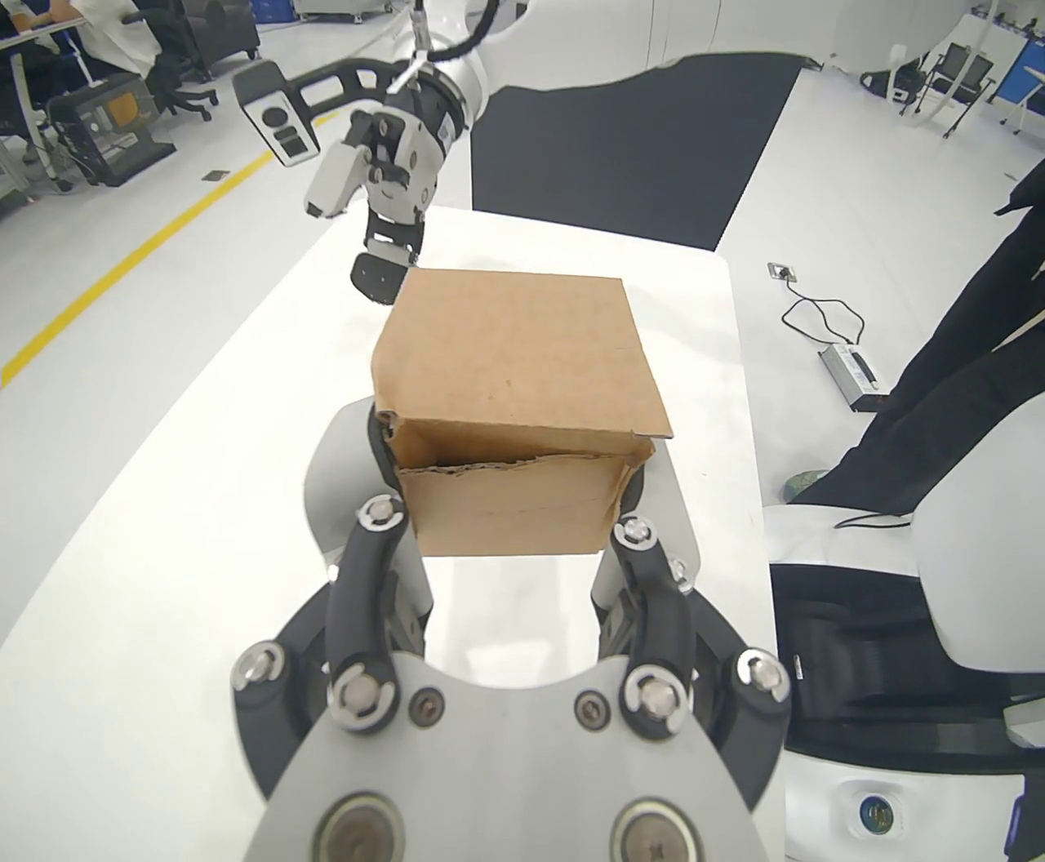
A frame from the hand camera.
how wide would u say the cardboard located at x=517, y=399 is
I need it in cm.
7.4
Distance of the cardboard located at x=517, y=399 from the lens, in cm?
10.1
